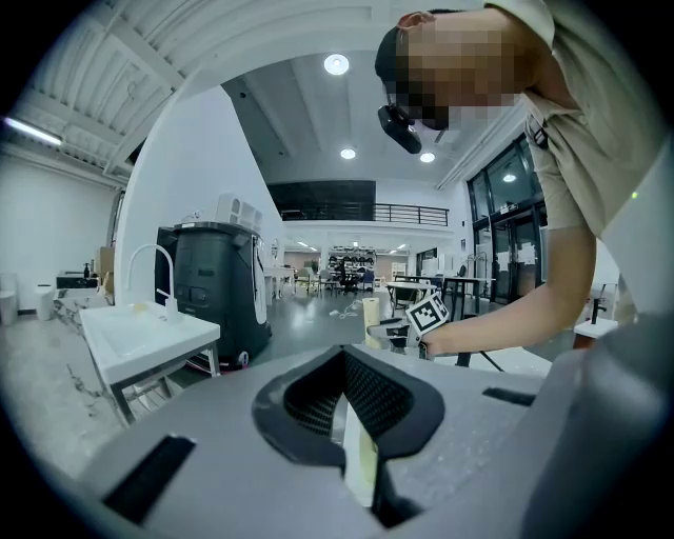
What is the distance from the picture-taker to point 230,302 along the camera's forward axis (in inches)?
36.68

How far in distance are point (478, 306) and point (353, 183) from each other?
6676 millimetres

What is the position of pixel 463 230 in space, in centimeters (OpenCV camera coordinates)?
(474.1, -144.2, 501.5)

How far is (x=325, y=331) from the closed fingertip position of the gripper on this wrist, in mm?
1995

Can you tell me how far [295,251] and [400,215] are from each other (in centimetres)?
505.0

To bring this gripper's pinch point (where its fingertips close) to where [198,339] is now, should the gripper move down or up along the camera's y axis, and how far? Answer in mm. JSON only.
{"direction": "down", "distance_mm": 214}

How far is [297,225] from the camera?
252.92 inches

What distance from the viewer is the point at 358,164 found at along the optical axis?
245.57 inches

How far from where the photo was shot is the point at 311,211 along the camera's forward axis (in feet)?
23.64

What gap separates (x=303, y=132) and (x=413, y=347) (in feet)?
25.10

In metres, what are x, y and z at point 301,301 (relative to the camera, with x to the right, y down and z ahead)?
(-0.873, 0.804, 3.710)

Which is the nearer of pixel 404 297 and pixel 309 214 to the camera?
pixel 404 297

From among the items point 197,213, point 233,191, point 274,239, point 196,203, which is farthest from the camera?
point 274,239

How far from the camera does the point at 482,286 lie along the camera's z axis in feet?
15.28

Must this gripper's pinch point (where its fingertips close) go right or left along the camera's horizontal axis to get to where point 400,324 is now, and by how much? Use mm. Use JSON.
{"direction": "right", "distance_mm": 145}

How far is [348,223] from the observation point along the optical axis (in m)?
6.32

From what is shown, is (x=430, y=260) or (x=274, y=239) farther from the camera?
(x=430, y=260)

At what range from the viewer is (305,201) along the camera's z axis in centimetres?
763.6

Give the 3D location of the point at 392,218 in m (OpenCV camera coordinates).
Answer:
(2.280, -2.102, 6.361)

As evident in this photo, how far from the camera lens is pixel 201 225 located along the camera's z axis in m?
0.82

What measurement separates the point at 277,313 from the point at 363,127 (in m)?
6.69

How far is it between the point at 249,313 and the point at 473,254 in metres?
6.69

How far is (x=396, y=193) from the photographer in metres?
6.32

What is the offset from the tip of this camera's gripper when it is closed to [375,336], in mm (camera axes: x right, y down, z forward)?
(89, 125, 280)

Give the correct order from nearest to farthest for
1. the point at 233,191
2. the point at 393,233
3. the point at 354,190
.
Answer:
the point at 233,191
the point at 393,233
the point at 354,190

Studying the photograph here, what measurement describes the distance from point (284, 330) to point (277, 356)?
25.27 inches
